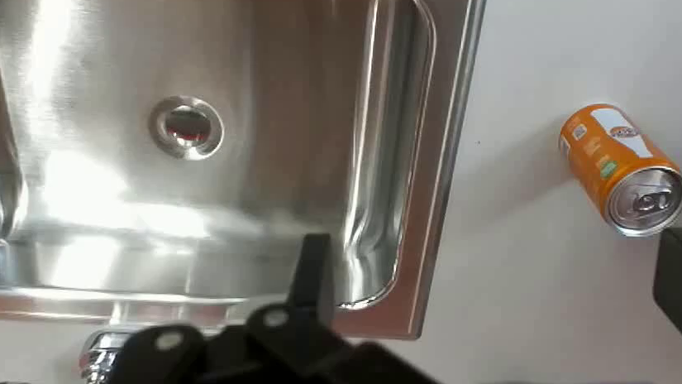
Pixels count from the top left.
Query: What depth does the camera see the point at (478, 198) at?
Result: 50.2 cm
Query: What distance is the point at (287, 323) from the camera at?
Result: 11.2 cm
Query: does the point at (24, 58) sit closer to the lens than the point at (541, 44) does
Result: no
